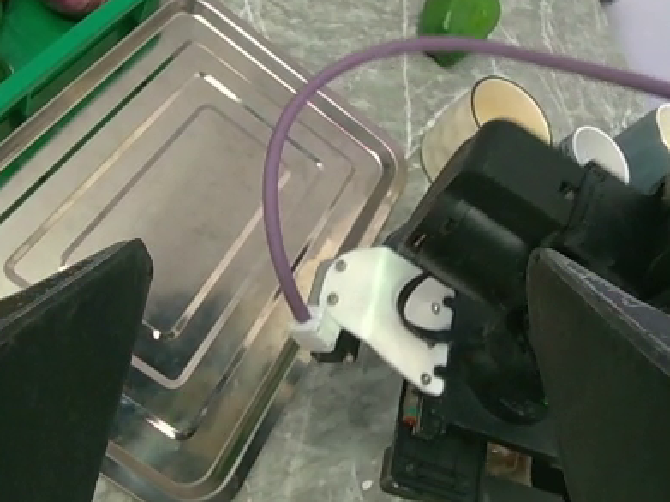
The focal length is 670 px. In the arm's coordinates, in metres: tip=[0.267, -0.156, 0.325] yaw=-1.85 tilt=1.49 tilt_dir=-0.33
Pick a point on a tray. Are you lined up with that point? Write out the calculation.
Tray: pixel (146, 149)
Going straight down, the gripper lands at: (77, 476)
Gap right in the picture ≈ -0.005 m (measured parallel to the ground, though from here the point appears right of the landing spot)
Gap up in the picture ≈ 0.221 m
Picture right, in the arm's axes = (cos(yaw), sin(yaw)) = (cos(-1.85), sin(-1.85)) = (-0.276, -0.961)
Picture up, in the arm's axes = (-sin(yaw), cos(yaw)) = (0.961, -0.276)
Move = gap right × picture right + gap up × picture up = -0.005 × (-0.276, -0.961) + 0.221 × (0.961, -0.276) = (0.214, -0.056) m
Goal = tip + move = (0.267, -0.156) + (0.214, -0.056) = (0.481, -0.212) m
Length of the move = √(0.214² + (-0.056)²) = 0.221 m
Lined up (within 0.02 m)? 0.221 ≥ 0.02, so no
